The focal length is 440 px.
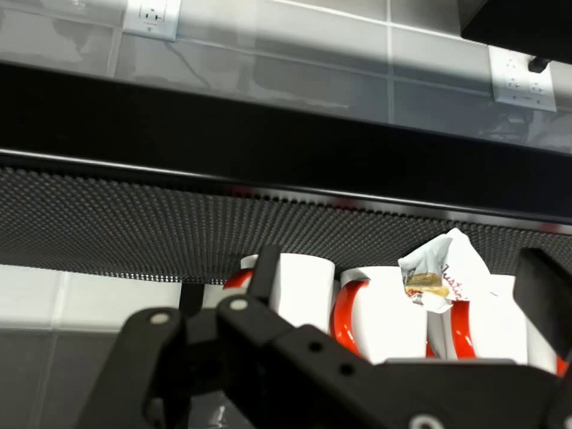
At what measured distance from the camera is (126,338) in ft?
0.335

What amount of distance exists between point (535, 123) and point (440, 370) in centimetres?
76.3

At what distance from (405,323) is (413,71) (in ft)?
1.506

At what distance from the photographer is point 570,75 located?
2.509ft

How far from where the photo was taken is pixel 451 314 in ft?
1.263

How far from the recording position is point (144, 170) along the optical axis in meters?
0.223

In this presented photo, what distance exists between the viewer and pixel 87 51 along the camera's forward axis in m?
0.600

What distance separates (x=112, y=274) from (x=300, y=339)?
17.55 inches

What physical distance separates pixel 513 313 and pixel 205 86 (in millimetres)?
478

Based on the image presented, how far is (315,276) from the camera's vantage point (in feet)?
1.240

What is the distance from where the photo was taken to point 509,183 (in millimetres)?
258

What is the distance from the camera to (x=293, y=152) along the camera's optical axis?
238 millimetres

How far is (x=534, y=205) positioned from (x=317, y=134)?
0.139m

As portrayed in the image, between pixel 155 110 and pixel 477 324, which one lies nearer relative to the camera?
pixel 155 110

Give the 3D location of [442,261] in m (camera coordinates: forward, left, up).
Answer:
(0.296, -0.108, -0.032)

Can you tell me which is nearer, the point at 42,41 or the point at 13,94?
the point at 13,94

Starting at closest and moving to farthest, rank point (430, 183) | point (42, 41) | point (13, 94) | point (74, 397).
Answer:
point (13, 94)
point (430, 183)
point (74, 397)
point (42, 41)

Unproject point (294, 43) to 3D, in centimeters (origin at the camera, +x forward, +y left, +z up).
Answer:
(66.9, -1.4, 26.1)

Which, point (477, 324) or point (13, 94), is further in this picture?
point (477, 324)

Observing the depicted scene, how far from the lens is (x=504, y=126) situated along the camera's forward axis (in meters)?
0.701

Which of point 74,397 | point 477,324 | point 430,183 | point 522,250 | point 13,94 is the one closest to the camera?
point 522,250

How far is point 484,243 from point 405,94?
0.429 m

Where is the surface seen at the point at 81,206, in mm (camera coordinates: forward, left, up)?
(274, 123, 5)
